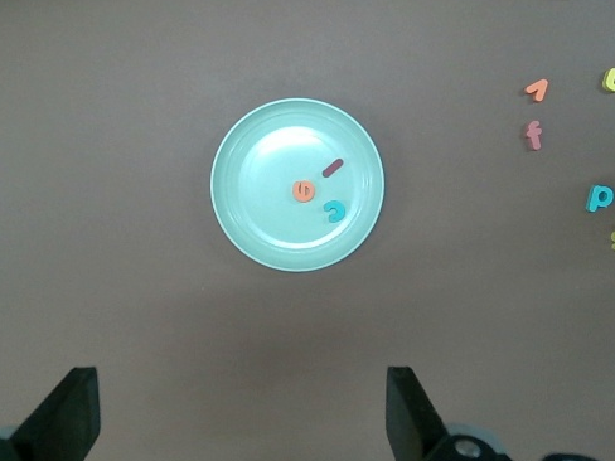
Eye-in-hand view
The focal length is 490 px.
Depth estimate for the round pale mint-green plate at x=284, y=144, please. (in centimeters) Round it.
57cm
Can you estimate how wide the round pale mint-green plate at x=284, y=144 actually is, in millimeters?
197mm
